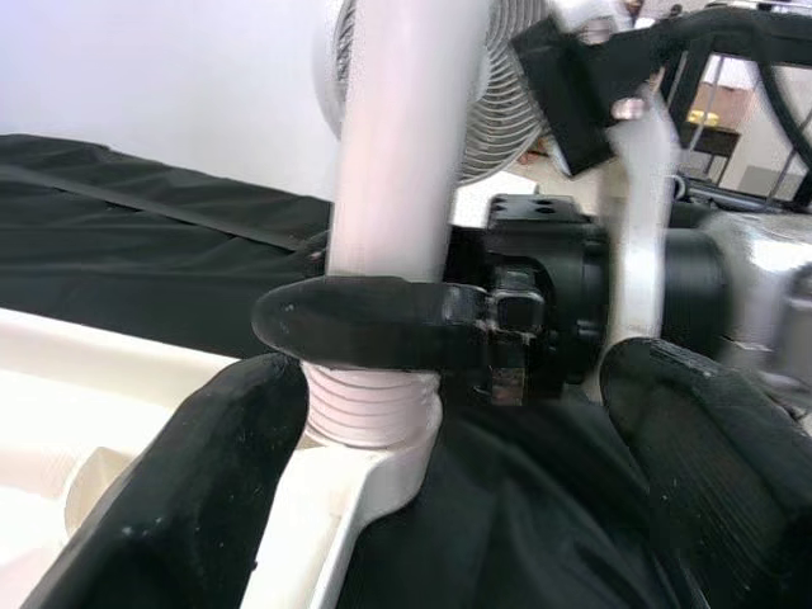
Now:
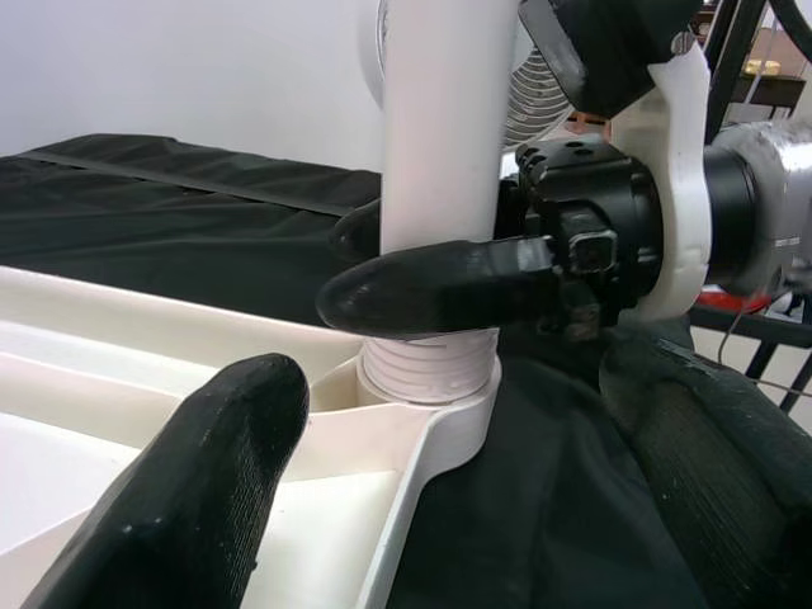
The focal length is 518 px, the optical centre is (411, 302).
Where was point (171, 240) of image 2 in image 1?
[86, 263]
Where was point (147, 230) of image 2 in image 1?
[59, 250]
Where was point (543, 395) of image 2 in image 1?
[477, 459]
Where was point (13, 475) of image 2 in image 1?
out of view
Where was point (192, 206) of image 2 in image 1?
[115, 225]
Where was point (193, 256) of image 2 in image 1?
[108, 284]
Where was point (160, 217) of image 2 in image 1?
[76, 236]
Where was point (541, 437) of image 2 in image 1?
[471, 509]
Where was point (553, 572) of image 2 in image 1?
out of view
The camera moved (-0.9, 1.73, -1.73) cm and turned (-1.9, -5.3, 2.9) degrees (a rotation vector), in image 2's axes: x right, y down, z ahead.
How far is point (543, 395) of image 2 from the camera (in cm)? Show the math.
Match in image 1: (477, 459)
Lens distortion: small
Without the rotation = (477, 459) rotated by (1.9, 5.3, -2.9) degrees = (533, 438)
Shift in y = 438 - 395 = 43 px
Pixels from centre = 438 - 302 = 136 px
Depth = (focal length * move down - pixels from centre * move ahead) / shift = (518 * 1.73 - 136 * (-1.73)) / 43 = (896.14 - (-235.28)) / 43 = 1131.42 / 43 = 26.3 cm
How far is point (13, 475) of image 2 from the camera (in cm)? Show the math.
Match in image 1: out of view, so can't triangulate
Estimated depth ≈ 19.5 cm
